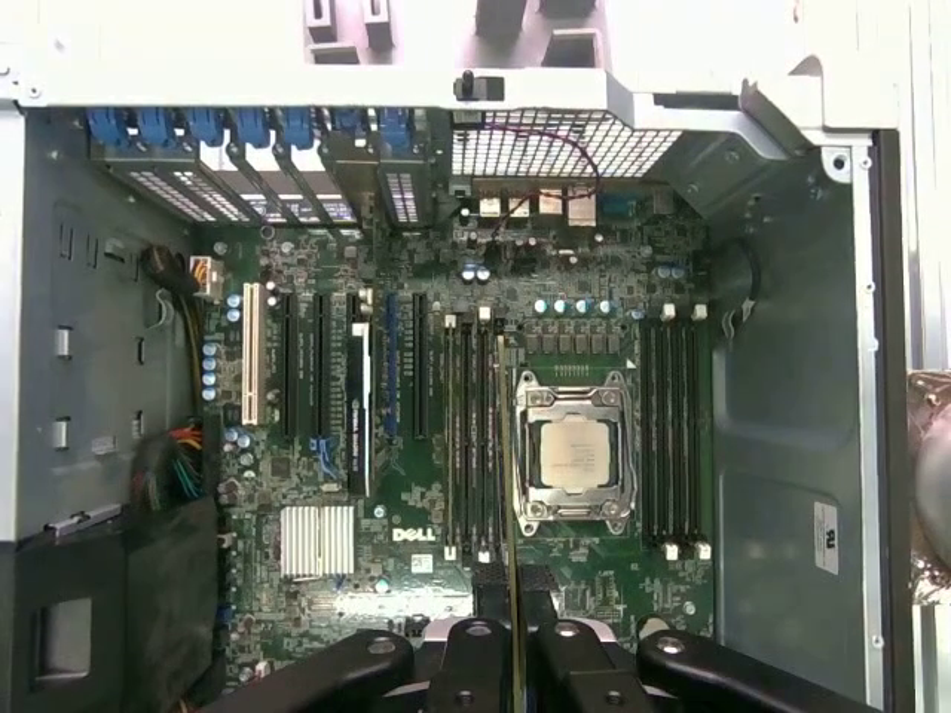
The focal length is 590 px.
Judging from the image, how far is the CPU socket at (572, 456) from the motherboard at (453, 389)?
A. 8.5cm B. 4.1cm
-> A. 8.5cm
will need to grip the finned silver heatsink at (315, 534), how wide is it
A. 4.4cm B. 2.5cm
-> A. 4.4cm
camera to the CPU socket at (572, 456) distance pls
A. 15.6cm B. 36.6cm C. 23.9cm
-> B. 36.6cm
